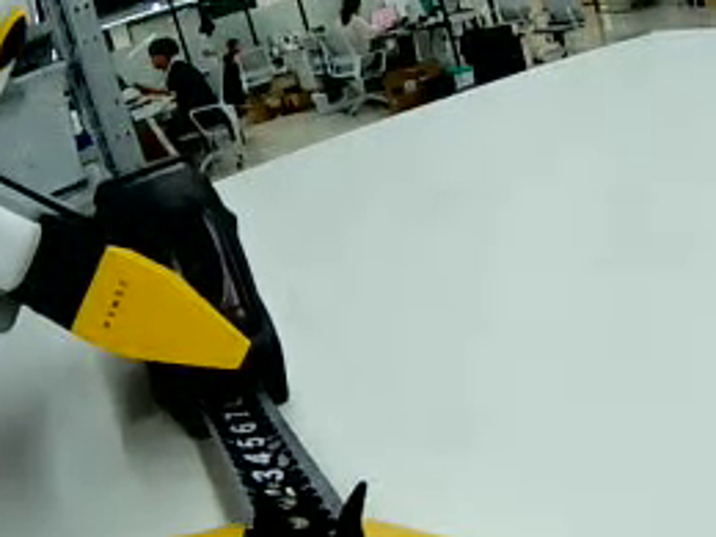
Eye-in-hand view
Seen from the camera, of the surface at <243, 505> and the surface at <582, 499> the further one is the surface at <243, 505>.
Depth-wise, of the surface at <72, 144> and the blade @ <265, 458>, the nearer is the blade @ <265, 458>.
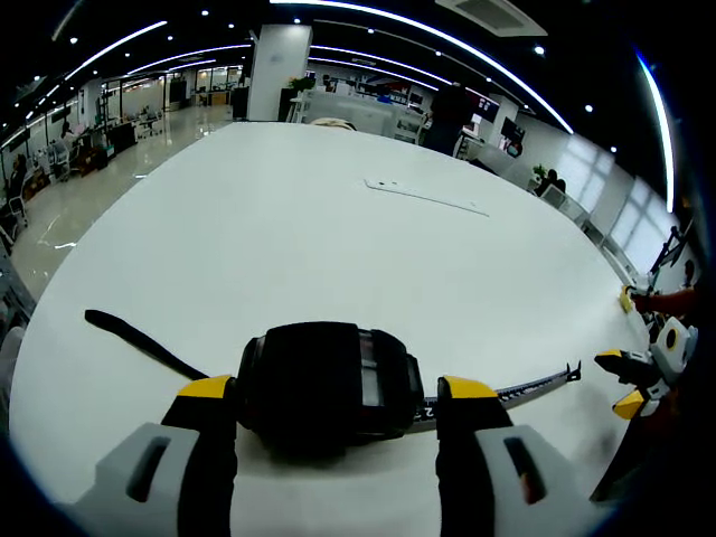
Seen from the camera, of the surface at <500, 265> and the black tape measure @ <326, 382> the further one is the surface at <500, 265>.
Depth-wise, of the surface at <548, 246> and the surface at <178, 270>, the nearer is the surface at <178, 270>.
